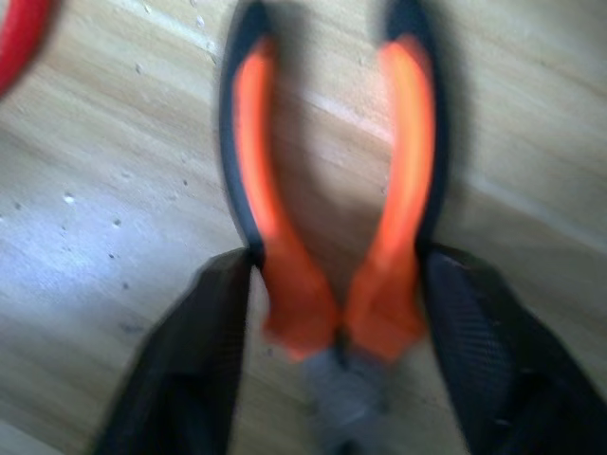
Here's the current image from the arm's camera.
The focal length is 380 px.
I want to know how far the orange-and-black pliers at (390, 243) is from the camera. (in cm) ~9.4 cm
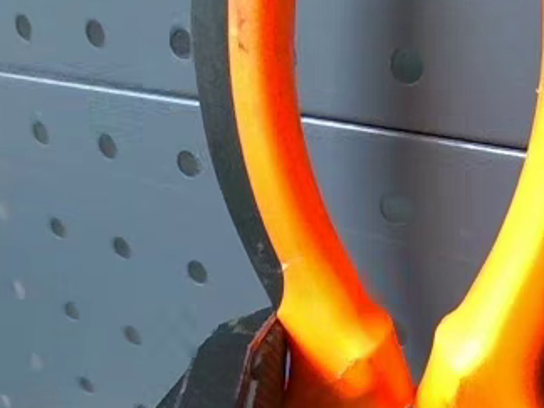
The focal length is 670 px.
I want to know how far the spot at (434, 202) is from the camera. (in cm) ~10.7 cm
